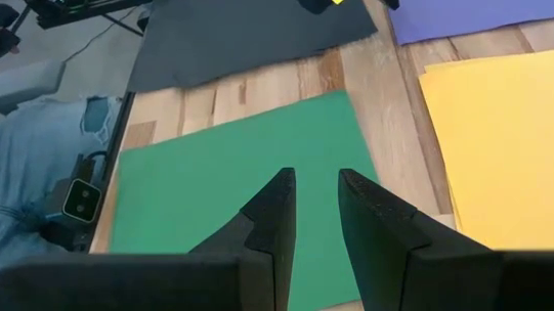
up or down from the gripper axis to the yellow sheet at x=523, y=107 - Down
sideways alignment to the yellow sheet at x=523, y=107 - Right by 23.6 centimeters
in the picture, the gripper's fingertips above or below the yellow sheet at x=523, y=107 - Below
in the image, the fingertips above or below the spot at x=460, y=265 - Above
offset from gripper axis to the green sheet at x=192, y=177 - Left by 13.0 centimeters, down by 14.2 centimeters
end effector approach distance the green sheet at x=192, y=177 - 26.2 centimeters
